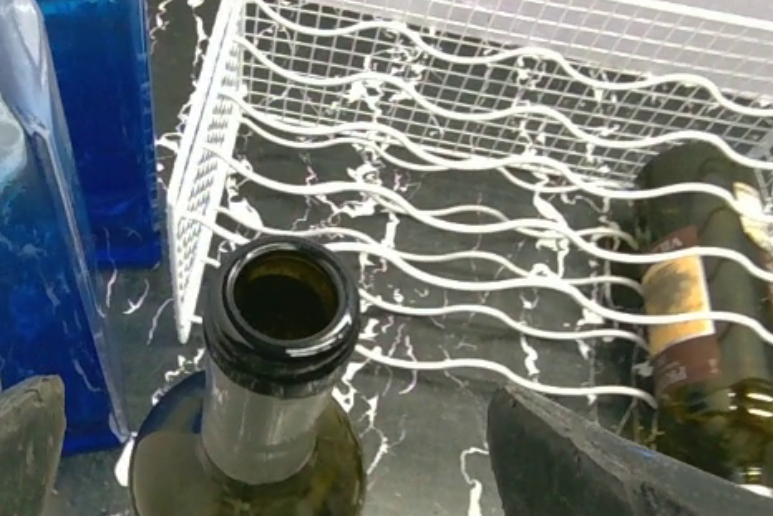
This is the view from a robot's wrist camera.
Prompt: How far past the fingertips, in the pointing direction, is the label @ <685, 352> (centimetres)? Just the number.
Response: 16

Prompt: Fingertips to the wine bottle @ <246, 457>: how far (centimetres)? Just the number.
Response: 2

Prompt: Is the label @ <685, 352> on the left or right of the gripper as seen in the photo?
Response: right

